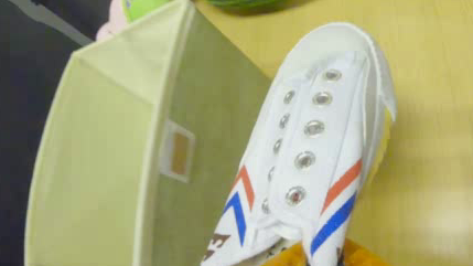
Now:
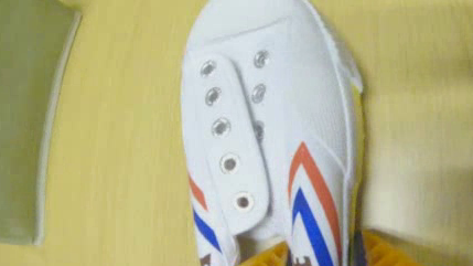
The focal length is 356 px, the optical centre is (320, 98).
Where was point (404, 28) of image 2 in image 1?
out of view
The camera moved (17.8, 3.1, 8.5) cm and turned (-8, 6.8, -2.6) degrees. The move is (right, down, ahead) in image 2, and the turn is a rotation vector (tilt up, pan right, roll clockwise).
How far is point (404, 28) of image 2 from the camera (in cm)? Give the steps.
Match in image 1: out of view, so can't triangulate
Depth: about 18.6 cm
